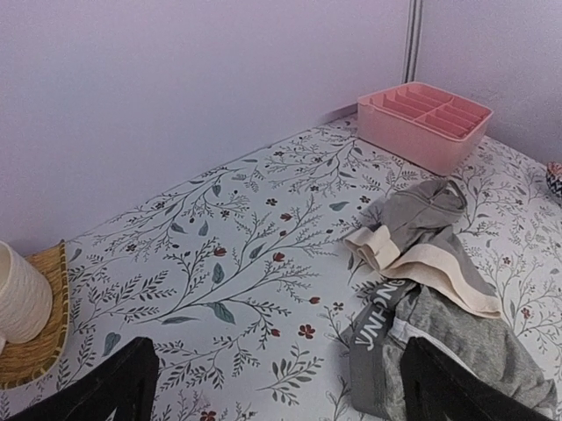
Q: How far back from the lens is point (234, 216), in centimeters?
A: Somewhere near 42.2 cm.
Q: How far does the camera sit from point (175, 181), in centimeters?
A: About 47.9 cm.
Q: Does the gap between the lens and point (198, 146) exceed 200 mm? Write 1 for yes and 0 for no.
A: 1
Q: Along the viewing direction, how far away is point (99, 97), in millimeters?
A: Estimated at 329 mm.
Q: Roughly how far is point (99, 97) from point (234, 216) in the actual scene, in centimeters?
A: Roughly 25.1 cm in a straight line.
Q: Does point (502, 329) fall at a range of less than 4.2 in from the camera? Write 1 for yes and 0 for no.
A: 0
